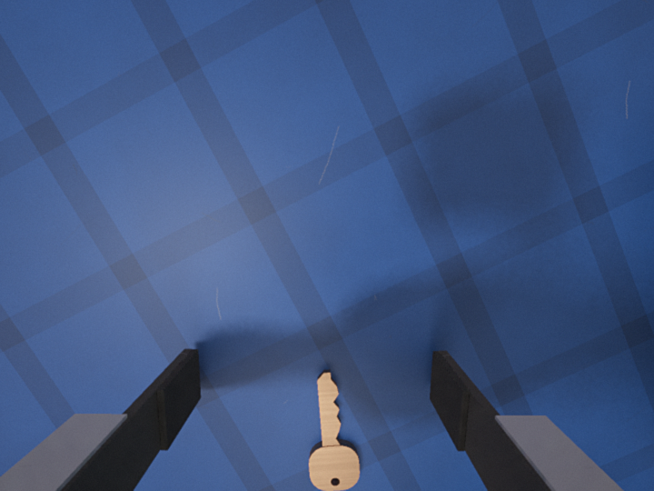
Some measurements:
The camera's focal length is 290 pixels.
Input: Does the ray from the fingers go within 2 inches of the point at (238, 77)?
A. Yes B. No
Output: B.
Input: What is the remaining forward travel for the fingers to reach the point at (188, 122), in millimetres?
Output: 6 millimetres
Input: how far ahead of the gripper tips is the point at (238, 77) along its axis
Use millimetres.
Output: 6 millimetres
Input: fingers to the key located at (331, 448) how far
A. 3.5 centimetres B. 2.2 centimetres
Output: A.
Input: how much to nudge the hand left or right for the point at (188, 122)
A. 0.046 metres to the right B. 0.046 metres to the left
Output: B.
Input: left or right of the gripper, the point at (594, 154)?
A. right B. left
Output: A.
